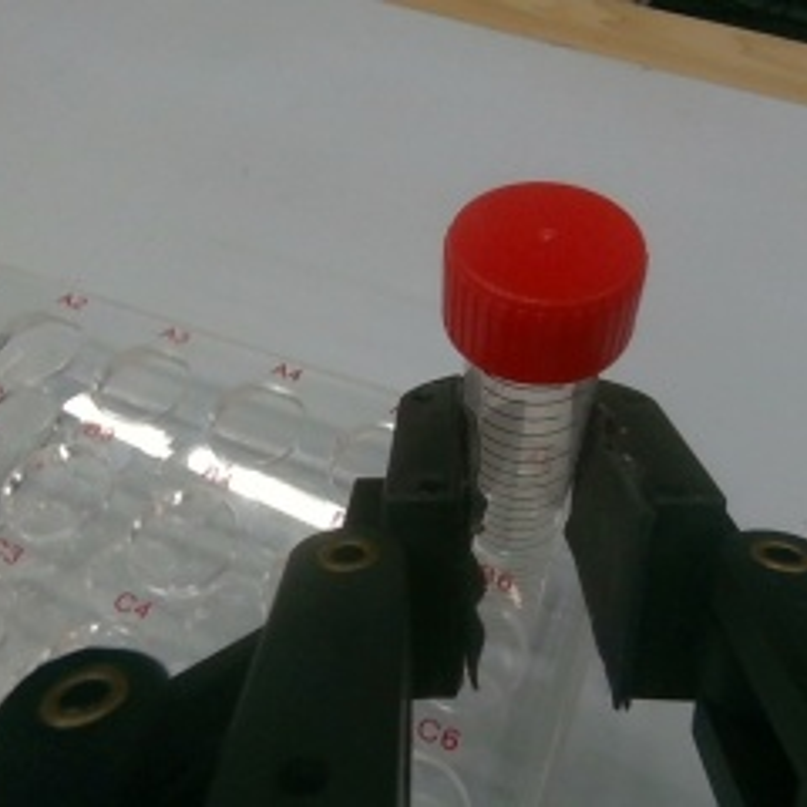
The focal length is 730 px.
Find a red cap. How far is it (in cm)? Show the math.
Pixel: (546, 253)
Edges: (544, 183), (544, 381)
Apparent span = 381 - 183 = 198 px
Physical span ≈ 1.7 cm
Distance from the camera = focal length × physical span / apparent span = 730 × 1.7 / 198 = 6.3 cm
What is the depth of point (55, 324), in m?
0.14
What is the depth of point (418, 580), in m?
0.08
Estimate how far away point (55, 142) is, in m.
0.29
